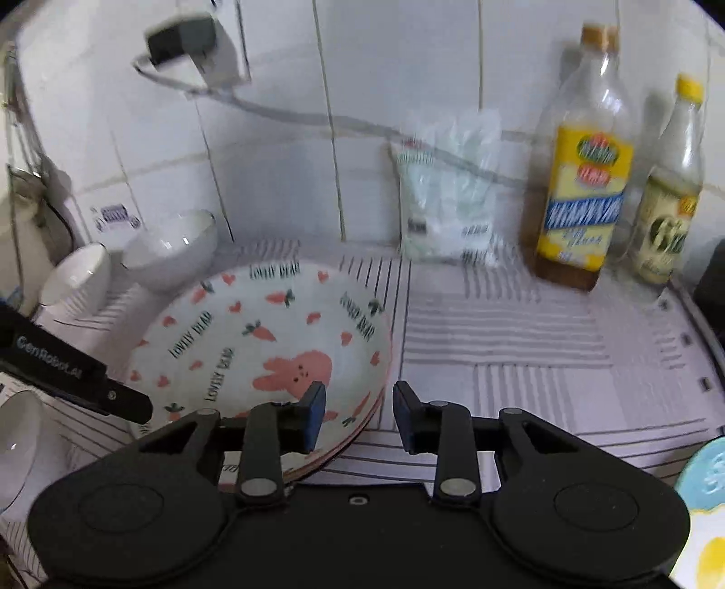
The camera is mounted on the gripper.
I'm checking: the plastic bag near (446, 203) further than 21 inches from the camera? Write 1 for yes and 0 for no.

0

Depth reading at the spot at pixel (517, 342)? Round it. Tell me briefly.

About 10 inches from the camera.

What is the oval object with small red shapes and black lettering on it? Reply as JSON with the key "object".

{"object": "plate"}

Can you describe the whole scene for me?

A black gripper reaches over a striped surface in front of a white tiled wall. An oval patterned plate sits on the left near some white cups or bowls, while two bottles with yellow caps or labels stand at the back right. A small clear packet leans against the wall, and a grey cable runs across the tiles.

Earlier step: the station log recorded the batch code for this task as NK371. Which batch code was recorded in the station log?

NK371

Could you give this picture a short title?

Gripper at a kitchen counter

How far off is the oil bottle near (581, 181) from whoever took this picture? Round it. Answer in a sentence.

The camera is 9 inches from the oil bottle near (581, 181).

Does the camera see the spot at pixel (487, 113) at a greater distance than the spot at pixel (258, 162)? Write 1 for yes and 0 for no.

0

